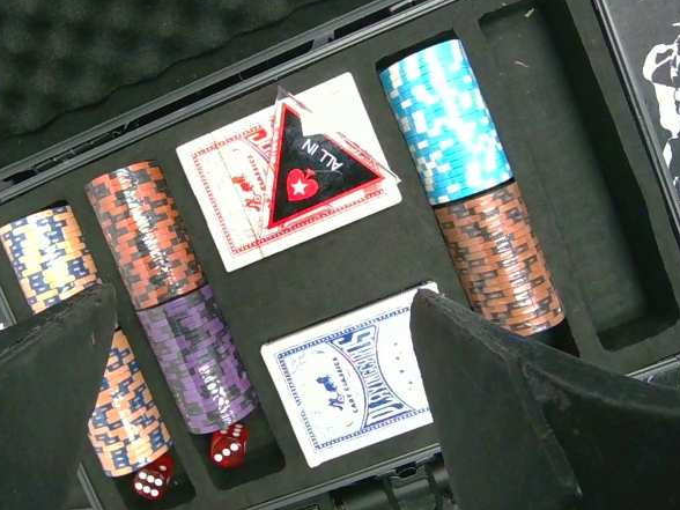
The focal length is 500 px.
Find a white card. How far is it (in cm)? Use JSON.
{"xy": [344, 369], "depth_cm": 24.3}
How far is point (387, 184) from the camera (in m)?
0.230
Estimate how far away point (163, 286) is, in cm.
23.7
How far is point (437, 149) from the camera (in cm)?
22.4
